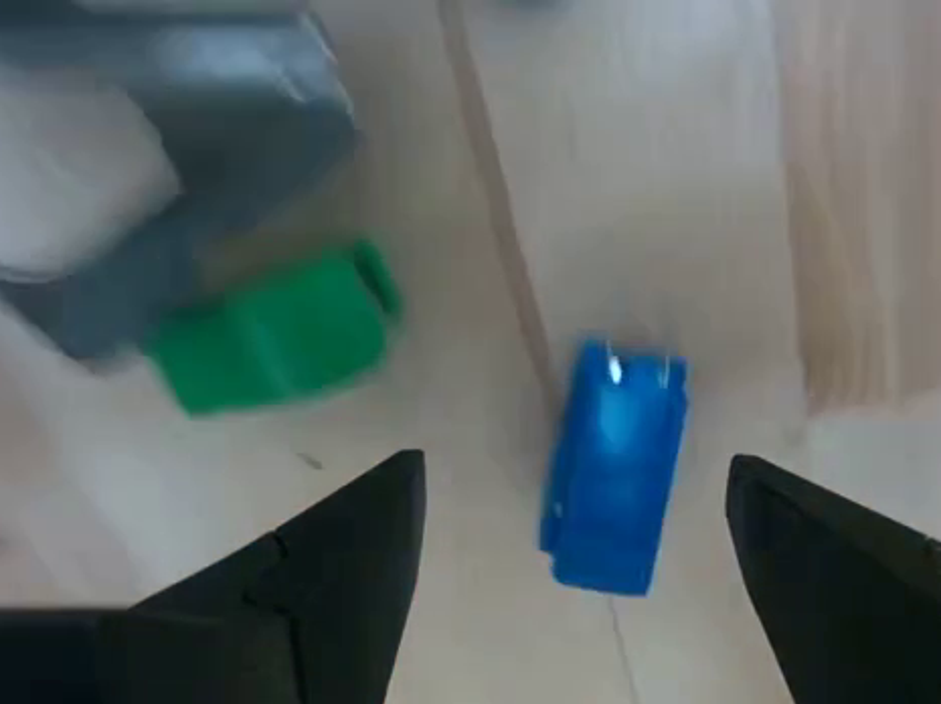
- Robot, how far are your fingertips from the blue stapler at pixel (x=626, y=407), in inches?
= 0.6
